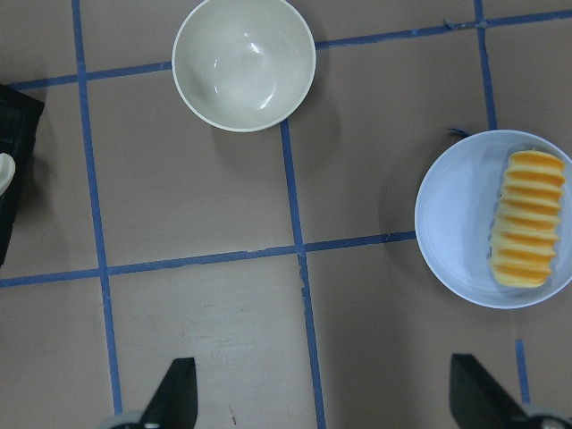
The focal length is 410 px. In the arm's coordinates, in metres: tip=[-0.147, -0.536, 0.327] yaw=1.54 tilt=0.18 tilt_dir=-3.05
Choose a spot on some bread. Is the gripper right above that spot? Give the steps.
Bread: at (523, 236)
Going straight down, the gripper lands at: (308, 281)
Offset right in the image ≈ 0.232 m
Offset up in the image ≈ 0.048 m
Image right, in the arm's axes = (cos(yaw), sin(yaw)) = (cos(1.54), sin(1.54)) = (0.031, 1.000)
Image up, in the arm's axes = (-sin(yaw), cos(yaw)) = (-1.000, 0.031)
Move = offset right · image right + offset up · image up = 0.232 · (0.031, 1.000) + 0.048 · (-1.000, 0.031) = (-0.041, 0.233) m
Goal = tip + move = (-0.147, -0.536) + (-0.041, 0.233) = (-0.188, -0.303) m
Distance to move = √((-0.041)² + 0.233²) = 0.237 m
Lined up (within 0.02 m)? 0.237 ≥ 0.02, so no
